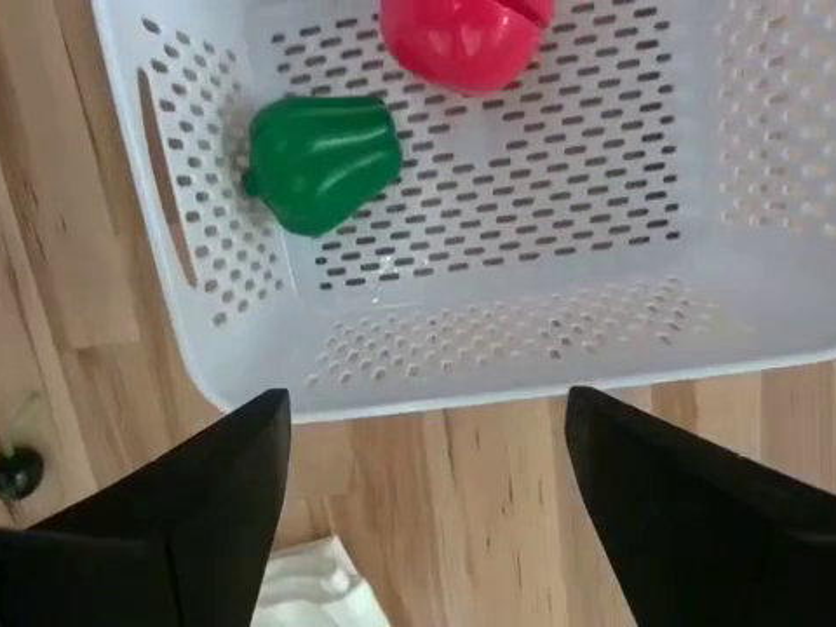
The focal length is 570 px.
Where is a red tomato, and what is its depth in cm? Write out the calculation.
Location: (462, 40)
Opposite edges: (387, 47), (537, 47)
Apparent size = 537 - 387 = 150 px
True size: about 4.8 cm
Depth = focal length * true size / apparent size = 570 * 4.8 / 150 = 18.2 cm
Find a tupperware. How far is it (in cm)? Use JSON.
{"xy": [512, 331], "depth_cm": 20.0}
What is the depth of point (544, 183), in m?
0.23
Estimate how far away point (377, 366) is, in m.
0.19
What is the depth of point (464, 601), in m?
0.28
